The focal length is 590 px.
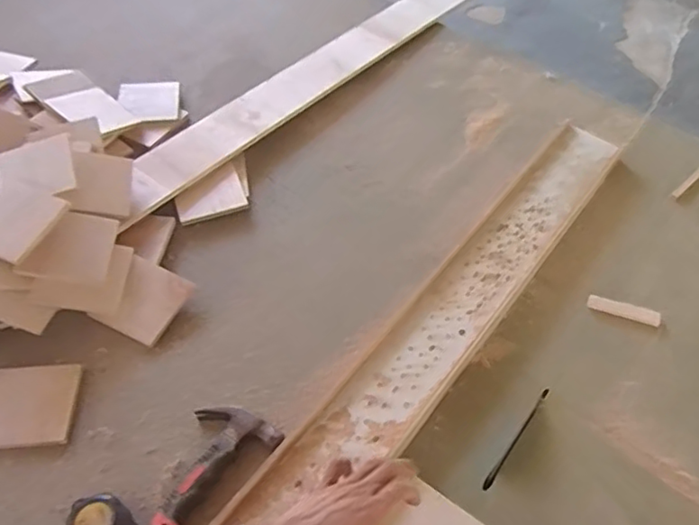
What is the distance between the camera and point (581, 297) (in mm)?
807

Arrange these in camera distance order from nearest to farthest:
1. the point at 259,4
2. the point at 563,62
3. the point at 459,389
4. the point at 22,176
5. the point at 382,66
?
the point at 459,389 → the point at 22,176 → the point at 382,66 → the point at 259,4 → the point at 563,62

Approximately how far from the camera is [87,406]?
0.723 meters

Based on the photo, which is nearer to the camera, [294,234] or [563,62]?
[294,234]

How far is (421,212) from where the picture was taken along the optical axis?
0.902m

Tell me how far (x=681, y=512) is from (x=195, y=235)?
2.373ft

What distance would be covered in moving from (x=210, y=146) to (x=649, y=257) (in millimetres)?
689

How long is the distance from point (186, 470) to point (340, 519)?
0.780 ft

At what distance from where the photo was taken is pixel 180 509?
629 millimetres

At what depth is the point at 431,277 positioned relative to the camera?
2.661 ft

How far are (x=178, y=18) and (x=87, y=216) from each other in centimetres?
56.5

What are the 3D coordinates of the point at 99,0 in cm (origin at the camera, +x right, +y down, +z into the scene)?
(-45.4, -47.8, 117.1)

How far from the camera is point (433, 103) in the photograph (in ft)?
3.493

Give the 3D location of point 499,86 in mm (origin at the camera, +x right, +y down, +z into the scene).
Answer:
(281, -326, 1095)

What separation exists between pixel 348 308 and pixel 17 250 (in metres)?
0.406

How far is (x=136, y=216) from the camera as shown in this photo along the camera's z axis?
0.861 metres

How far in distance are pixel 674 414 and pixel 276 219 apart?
1.996 feet

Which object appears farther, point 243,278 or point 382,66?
point 382,66

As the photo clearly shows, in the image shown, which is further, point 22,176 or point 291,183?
point 291,183

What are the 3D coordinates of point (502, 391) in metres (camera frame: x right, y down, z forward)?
(0.194, 0.163, 0.723)

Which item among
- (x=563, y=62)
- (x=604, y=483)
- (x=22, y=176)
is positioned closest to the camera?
(x=604, y=483)

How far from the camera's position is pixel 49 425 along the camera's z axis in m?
0.703

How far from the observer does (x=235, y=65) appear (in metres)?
1.108
